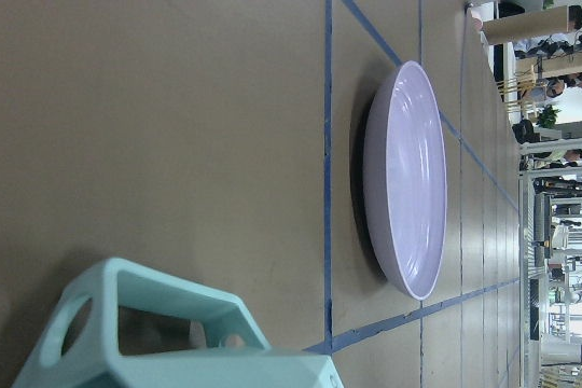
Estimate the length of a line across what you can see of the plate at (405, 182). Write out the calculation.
Real size ≈ 17.7 cm
Opposite edges: (405, 63), (405, 292)
Size in pixels = 292 - 63 = 229 px
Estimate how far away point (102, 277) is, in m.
0.140
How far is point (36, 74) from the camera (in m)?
0.143
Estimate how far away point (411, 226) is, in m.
0.474
